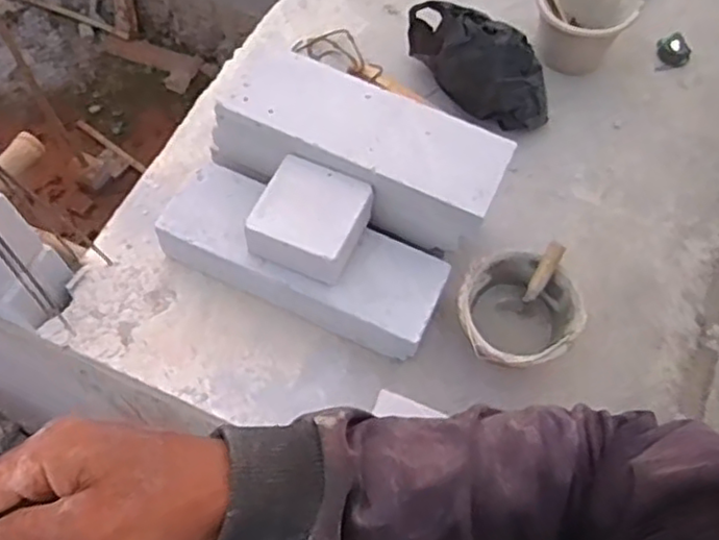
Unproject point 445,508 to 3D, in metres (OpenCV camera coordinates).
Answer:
(0.042, 0.116, 0.337)

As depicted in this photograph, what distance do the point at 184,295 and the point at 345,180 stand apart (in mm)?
444

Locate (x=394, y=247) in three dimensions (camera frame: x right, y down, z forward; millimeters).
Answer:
(73, -47, 1443)

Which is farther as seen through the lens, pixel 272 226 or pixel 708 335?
pixel 708 335

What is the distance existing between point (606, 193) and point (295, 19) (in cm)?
96.7

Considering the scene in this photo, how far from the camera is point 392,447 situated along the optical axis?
33.9cm

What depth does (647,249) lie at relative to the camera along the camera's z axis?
5.375 ft

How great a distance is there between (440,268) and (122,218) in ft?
2.415

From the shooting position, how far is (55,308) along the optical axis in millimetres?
1470

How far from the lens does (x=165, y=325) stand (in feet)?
4.846

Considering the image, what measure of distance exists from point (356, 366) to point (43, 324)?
0.695 meters

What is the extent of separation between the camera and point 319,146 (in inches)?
53.35

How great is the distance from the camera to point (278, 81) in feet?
4.602

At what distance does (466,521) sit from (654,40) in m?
1.908

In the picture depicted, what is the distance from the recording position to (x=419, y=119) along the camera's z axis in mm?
1398

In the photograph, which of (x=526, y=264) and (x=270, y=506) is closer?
(x=270, y=506)

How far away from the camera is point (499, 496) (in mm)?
353

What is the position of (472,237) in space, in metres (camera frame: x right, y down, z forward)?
(0.230, -0.067, 1.407)

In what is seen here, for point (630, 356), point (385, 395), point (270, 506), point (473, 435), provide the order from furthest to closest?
1. point (630, 356)
2. point (385, 395)
3. point (473, 435)
4. point (270, 506)

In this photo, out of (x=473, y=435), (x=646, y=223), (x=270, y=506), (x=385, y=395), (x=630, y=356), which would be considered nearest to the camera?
(x=270, y=506)

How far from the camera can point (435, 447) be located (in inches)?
13.60

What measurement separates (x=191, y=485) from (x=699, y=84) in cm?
193.7

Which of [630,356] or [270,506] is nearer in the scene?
[270,506]
